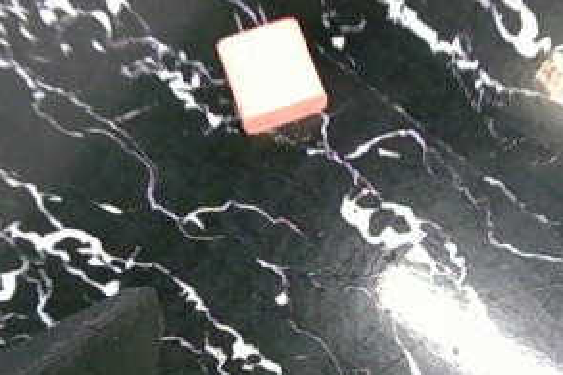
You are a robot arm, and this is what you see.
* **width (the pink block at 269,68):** 4 centimetres
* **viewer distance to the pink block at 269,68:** 36 centimetres
